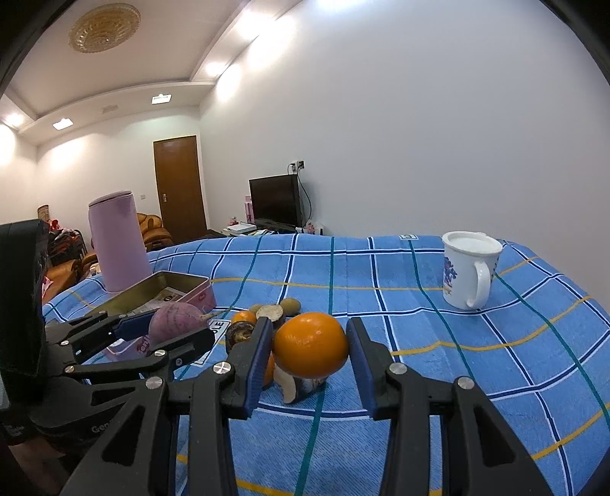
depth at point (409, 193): 125.0 centimeters.
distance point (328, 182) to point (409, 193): 67.1 centimeters.
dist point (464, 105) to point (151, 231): 403.2 centimeters.
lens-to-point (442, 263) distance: 37.7 centimeters.
